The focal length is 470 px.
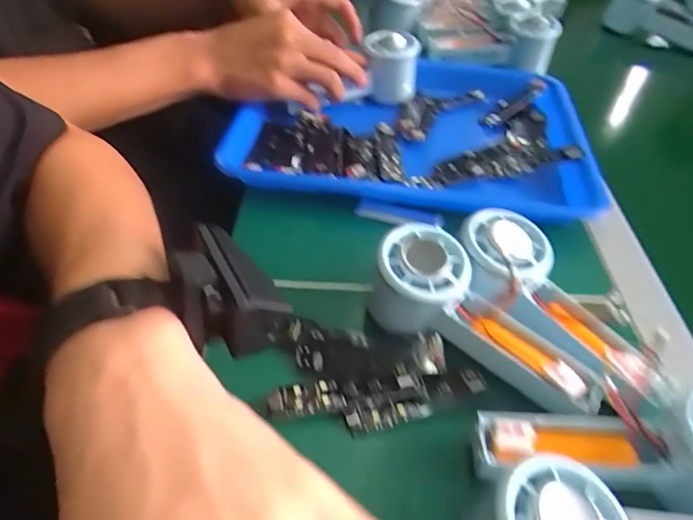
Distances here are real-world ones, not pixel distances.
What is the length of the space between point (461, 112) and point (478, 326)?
32.0 centimetres

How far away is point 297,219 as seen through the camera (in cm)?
39.7

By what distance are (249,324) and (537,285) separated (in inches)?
7.54

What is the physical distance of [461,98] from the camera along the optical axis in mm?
541

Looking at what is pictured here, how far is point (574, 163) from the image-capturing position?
0.419 m

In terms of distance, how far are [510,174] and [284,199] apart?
8.26 inches

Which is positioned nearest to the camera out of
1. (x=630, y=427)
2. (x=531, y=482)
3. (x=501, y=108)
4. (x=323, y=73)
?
(x=531, y=482)

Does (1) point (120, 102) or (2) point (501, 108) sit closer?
(1) point (120, 102)

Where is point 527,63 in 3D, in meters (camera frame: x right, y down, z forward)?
(0.212, -0.230, 0.546)

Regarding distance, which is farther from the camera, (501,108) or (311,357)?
(501,108)

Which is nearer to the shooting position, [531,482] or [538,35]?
[531,482]

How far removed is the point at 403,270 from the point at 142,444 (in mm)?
175

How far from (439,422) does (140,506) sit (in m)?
0.183

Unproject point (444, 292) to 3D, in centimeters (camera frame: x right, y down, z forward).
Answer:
(5.8, 1.9, 27.5)

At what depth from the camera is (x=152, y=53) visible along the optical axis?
392mm

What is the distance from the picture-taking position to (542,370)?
26.9cm

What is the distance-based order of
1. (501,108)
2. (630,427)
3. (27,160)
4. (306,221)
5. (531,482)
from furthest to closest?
(501,108)
(306,221)
(27,160)
(630,427)
(531,482)

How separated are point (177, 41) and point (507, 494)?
16.23 inches

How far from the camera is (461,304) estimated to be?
0.960 feet

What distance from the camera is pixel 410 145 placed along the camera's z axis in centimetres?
47.5

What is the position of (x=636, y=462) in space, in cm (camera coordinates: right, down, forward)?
(14.6, 10.2, 23.5)

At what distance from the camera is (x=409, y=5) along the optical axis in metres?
0.589

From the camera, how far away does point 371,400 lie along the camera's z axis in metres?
0.279
